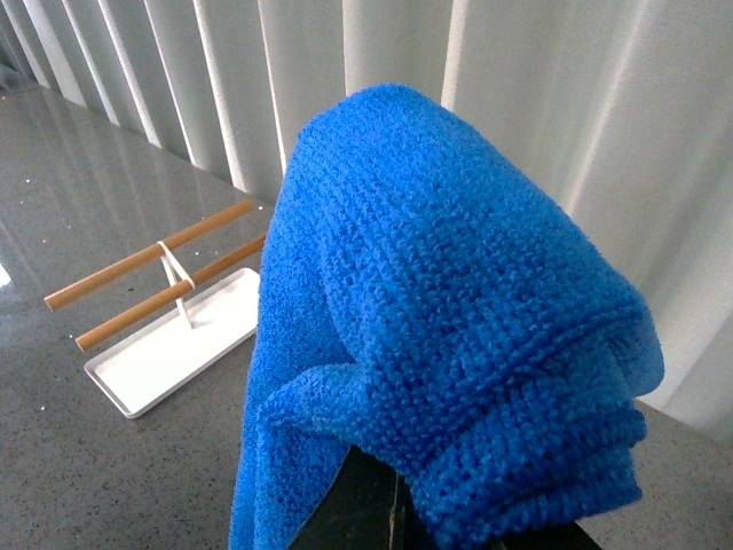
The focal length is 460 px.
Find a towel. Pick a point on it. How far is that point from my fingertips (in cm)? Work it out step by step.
Where the fingertips would meet: at (402, 383), depth ≈ 10.0 cm
Towel: at (457, 332), depth ≈ 6.6 cm
Forward = object depth - fingertip depth = 6.6 - 10.0 = -3.4 cm
Right of the fingertips ≈ 0.5 cm
Down from the fingertips ≈ -1.5 cm
Distance = sqrt(forward^2 + right^2 + down^2) = sqrt((-3.4)^2 + 0.5^2 + (-1.5)^2) = 3.7 cm
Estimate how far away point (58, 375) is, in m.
0.535
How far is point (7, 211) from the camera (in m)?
0.822
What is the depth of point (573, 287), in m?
0.066
